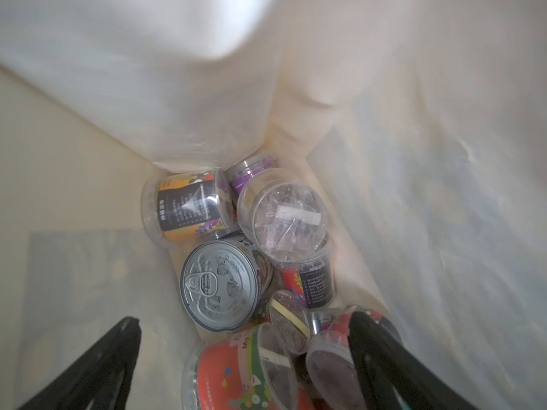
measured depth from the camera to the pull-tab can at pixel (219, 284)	206 millimeters
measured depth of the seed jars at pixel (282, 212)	198 millimeters
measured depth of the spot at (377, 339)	83 millimeters
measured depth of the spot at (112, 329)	78 millimeters
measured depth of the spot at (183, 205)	200 millimeters
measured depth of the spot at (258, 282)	205 millimeters
